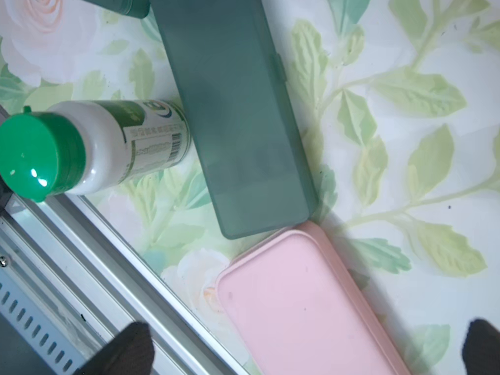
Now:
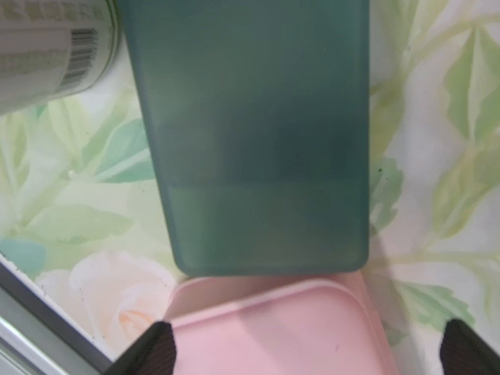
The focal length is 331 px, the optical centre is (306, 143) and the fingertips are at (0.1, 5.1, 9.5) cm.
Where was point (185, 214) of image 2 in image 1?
[224, 207]
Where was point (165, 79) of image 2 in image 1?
[208, 144]
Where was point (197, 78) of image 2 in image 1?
[220, 142]
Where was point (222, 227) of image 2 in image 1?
[241, 210]
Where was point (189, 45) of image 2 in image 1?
[215, 129]
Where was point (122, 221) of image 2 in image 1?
[200, 229]
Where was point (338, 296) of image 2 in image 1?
[302, 238]
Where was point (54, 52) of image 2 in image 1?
[166, 143]
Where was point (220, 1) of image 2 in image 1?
[224, 108]
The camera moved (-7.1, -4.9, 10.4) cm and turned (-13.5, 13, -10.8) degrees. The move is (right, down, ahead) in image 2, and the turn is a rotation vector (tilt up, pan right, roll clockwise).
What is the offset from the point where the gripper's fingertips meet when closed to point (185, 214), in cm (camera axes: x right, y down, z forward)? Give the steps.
In image 1: (224, 207)
Lens distortion: small
Without the rotation = (224, 207) rotated by (13.5, -13, 10.8) degrees = (136, 105)
Parallax in y = 105 - 214 = -109 px
Pixels from centre = 105 - 143 = -38 px
Depth = (focal length · move down - pixels from centre · move ahead) / parallax = (331 · (-4.9) - (-38) · 10.4) / (-109) = (-1621.9 - (-395.2)) / (-109) = -1226.7 / (-109) = 11.3 cm
Right of the camera = (x - centre x) · depth / focal length = (185 - 306) · 11.3 / 331 = -4.1 cm
Down from the camera = (y - centre y) · depth / focal length = (214 - 143) · 11.3 / 331 = 2.4 cm
Offset = (right, down, depth) - fingertips = (-4.1, 2.4, 11.3) - (0.1, 5.1, 9.5) = (-4.2, -2.7, 1.8) cm
Between the fingers? no
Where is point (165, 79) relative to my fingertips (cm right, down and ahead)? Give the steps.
In image 1: (208, 144)
Lens distortion: small, but non-square pixels can throw off triangulation
Estimated depth ≈ 10.0 cm
Right of the camera = (x - centre x) · depth / focal length = (165 - 306) · 10.0 / 331 = -4.3 cm
Down from the camera = (y - centre y) · depth / focal length = (79 - 143) · 10.0 / 331 = -1.9 cm
Offset = (right, down, depth) - fingertips = (-4.3, -1.9, 10.0) - (0.1, 5.1, 9.5) = (-4.4, -7.0, 0.5) cm
Between the fingers? no
